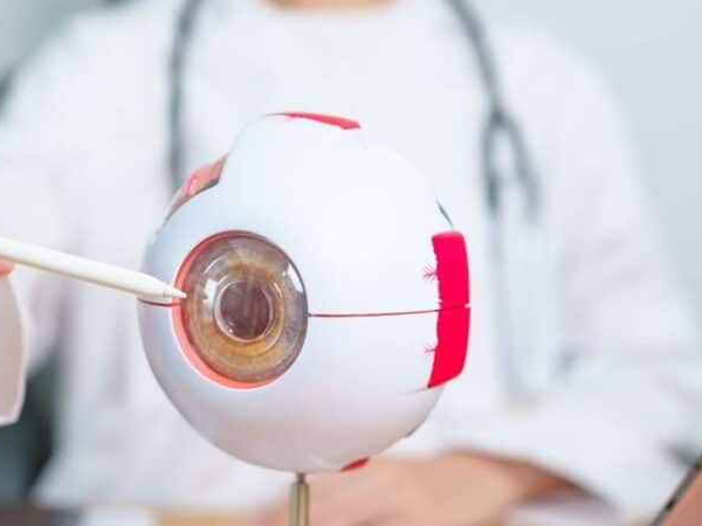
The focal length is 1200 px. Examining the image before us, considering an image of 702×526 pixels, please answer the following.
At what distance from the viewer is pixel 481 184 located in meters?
0.94

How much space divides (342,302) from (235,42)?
63 centimetres

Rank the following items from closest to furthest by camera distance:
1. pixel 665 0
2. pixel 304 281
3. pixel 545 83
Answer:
pixel 304 281, pixel 545 83, pixel 665 0

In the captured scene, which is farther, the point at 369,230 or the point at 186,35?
the point at 186,35

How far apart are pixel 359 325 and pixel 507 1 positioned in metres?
0.95

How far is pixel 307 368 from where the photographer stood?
1.16ft

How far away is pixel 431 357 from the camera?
37cm

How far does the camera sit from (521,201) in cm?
96

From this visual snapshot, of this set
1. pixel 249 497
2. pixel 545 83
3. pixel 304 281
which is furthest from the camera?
pixel 545 83

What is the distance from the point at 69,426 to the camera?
935 millimetres

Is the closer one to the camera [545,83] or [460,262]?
[460,262]

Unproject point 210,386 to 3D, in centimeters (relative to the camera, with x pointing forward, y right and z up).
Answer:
(36, -4, -4)

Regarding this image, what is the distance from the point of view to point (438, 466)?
79cm

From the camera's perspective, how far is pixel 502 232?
0.94 m

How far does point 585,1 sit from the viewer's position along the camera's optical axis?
1241 millimetres

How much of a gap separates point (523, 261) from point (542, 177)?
90 mm

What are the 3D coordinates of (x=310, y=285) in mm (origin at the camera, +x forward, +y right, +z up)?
(352, -12, -7)

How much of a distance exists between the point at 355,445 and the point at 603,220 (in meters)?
0.66

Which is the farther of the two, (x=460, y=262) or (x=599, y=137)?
(x=599, y=137)

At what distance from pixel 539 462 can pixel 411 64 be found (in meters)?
0.34

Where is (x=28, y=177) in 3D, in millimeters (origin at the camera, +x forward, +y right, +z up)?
(824, -224, 60)

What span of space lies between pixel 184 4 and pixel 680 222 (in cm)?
58

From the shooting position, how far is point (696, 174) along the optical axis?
124 centimetres
